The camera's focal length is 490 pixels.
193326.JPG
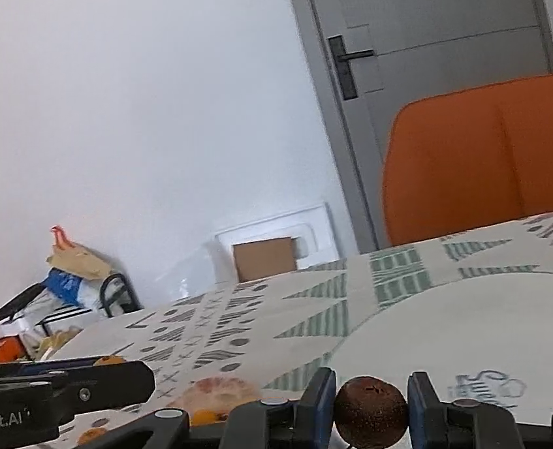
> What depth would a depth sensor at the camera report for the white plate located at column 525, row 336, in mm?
roughly 298 mm
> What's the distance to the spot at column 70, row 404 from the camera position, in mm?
roughly 152 mm
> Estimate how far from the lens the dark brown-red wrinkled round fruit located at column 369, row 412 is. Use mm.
roughly 110 mm
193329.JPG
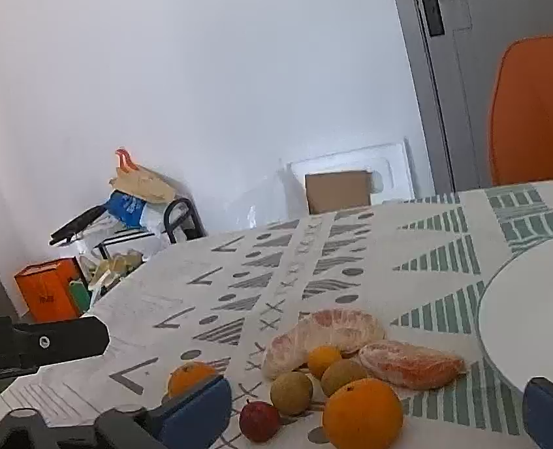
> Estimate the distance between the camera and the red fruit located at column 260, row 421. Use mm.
roughly 270 mm
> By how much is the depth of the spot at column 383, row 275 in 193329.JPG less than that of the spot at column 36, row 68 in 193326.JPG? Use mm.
1492 mm
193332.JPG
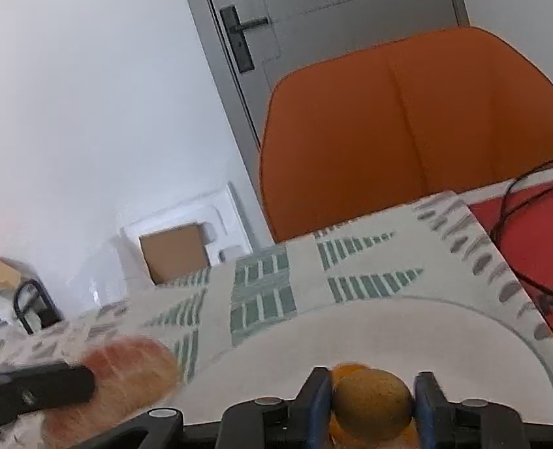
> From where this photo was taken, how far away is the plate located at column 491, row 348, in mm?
roughly 209 mm
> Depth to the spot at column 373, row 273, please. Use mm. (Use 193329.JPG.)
roughly 413 mm
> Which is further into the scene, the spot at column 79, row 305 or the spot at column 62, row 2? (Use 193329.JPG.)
the spot at column 79, row 305
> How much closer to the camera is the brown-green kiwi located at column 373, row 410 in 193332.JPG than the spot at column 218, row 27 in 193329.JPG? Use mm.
1655 mm
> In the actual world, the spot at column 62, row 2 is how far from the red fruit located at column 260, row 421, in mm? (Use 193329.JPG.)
roughly 2239 mm
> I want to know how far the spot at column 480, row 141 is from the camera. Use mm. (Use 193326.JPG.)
roughly 772 mm
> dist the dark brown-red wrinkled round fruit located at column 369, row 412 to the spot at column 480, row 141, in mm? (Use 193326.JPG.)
roughly 760 mm
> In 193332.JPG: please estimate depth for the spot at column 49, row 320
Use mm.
roughly 1855 mm
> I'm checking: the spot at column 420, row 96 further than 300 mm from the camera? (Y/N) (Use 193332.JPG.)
Y
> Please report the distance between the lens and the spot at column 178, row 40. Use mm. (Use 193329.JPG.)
roughly 1835 mm
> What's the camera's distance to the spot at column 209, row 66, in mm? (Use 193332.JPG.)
roughly 1588 mm
